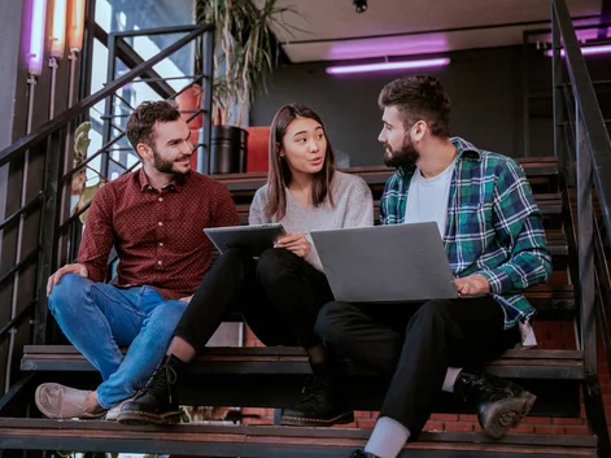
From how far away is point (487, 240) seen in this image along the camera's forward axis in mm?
2188

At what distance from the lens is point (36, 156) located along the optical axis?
2.74m

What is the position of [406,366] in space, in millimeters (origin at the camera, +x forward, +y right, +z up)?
(1785, 226, -307)

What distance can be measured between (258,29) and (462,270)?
9.37ft

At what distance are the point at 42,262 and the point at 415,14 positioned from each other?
185 inches

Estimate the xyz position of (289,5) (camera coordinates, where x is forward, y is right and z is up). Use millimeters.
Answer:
(6386, -125, 1783)

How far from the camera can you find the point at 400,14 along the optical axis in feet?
21.7

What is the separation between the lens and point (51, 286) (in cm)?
233

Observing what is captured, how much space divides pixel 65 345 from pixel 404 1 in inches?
184

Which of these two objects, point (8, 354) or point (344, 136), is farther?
point (344, 136)

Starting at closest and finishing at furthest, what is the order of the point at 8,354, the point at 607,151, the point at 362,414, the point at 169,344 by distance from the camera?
the point at 607,151 → the point at 169,344 → the point at 8,354 → the point at 362,414

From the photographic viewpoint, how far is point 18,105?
8.93 ft

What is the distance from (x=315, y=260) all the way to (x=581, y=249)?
0.75 meters

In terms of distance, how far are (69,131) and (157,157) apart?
0.54 meters

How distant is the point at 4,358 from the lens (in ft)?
8.36

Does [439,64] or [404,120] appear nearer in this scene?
[404,120]

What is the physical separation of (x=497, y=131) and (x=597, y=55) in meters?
1.07

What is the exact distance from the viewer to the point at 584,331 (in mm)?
2088

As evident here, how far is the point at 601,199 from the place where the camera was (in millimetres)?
1512

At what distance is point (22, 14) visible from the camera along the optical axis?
278 centimetres

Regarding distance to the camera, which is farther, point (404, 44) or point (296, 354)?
point (404, 44)

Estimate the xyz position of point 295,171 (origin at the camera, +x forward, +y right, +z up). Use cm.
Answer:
(260, -3, 19)

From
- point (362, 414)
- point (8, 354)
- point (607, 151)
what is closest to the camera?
point (607, 151)
